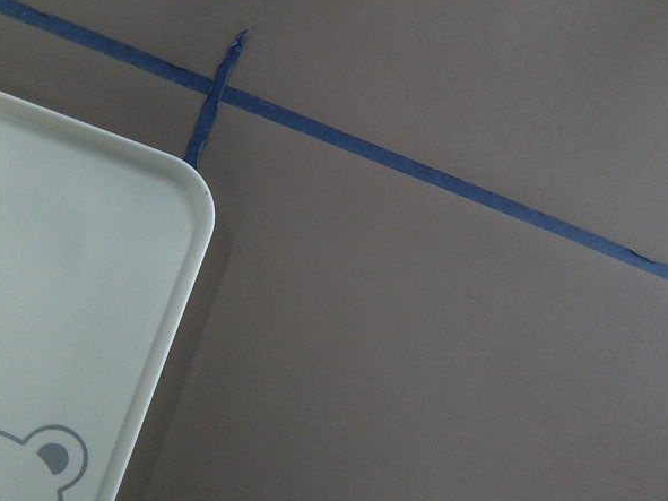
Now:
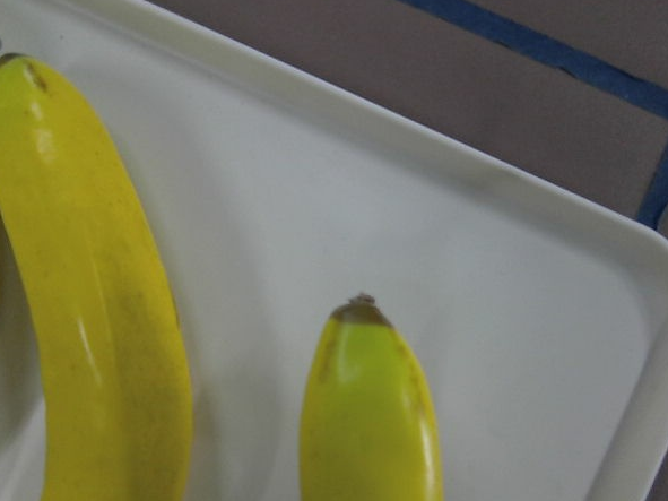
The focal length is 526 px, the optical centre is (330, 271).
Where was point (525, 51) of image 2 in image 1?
[107, 52]
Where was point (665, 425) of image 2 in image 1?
[199, 270]
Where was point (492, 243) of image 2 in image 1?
[91, 173]
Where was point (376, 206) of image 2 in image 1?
[12, 154]
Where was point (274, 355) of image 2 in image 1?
out of view
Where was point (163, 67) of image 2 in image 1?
out of view
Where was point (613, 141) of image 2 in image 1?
[167, 107]
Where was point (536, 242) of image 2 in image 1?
[119, 170]
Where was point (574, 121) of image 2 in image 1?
[142, 95]
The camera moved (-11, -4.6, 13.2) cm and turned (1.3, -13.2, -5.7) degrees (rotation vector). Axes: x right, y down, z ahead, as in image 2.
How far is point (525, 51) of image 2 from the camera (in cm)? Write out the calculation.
In image 1: (107, 52)
Lens distortion: small
Without the rotation = (107, 52) rotated by (-1.3, 13.2, 5.7) degrees = (261, 65)
Parallax in x = 261 - 525 = -264 px
Pixels from centre = 261 - 330 = -69 px
Depth = (focal length * move right - pixels from centre * move ahead) / parallax = (526 * (-11) - (-69) * 13.2) / (-264) = (-5786 - (-910.8)) / (-264) = -4875.2 / (-264) = 18.5 cm
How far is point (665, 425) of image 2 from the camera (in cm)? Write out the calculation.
In image 1: (199, 270)
Lens distortion: small
Without the rotation = (199, 270) rotated by (-1.3, 13.2, 5.7) degrees = (323, 275)
Parallax in x = 323 - 665 = -342 px
Pixels from centre = 323 - 330 = -7 px
Depth = (focal length * move right - pixels from centre * move ahead) / parallax = (526 * (-11) - (-7) * 13.2) / (-342) = (-5786 - (-92.4)) / (-342) = -5693.6 / (-342) = 16.6 cm
